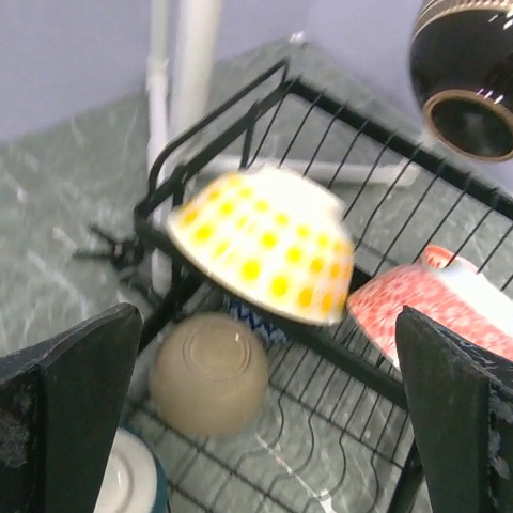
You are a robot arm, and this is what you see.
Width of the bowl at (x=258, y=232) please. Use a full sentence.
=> The physical width of the bowl at (x=258, y=232) comes out to 10 cm.
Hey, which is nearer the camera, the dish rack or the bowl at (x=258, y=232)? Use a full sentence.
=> Comparing the dish rack and the bowl at (x=258, y=232), the smaller distance from the camera belongs to the bowl.
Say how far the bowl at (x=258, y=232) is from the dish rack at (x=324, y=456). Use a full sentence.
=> The estimated distance from the dish rack at (x=324, y=456) to the bowl at (x=258, y=232) is 31 cm.
